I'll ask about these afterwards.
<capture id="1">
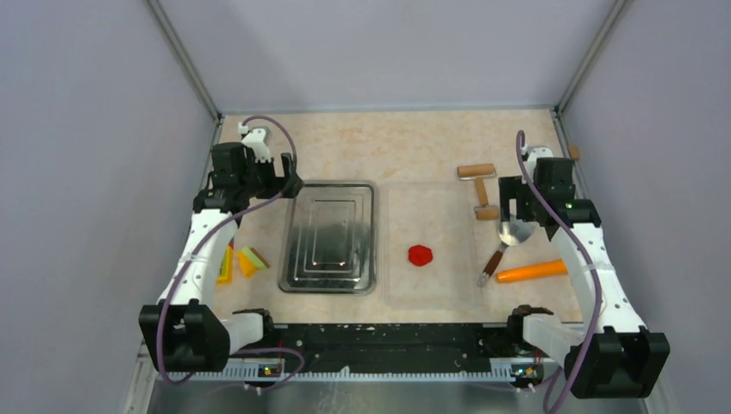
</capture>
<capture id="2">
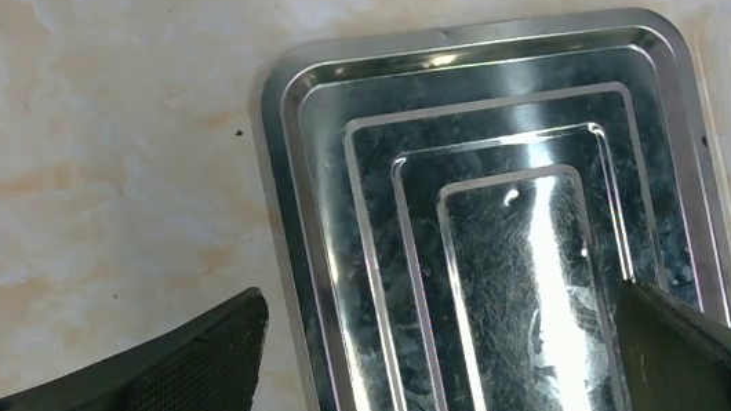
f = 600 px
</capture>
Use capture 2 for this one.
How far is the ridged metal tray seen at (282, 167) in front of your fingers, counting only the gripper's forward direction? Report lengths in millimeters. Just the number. 143
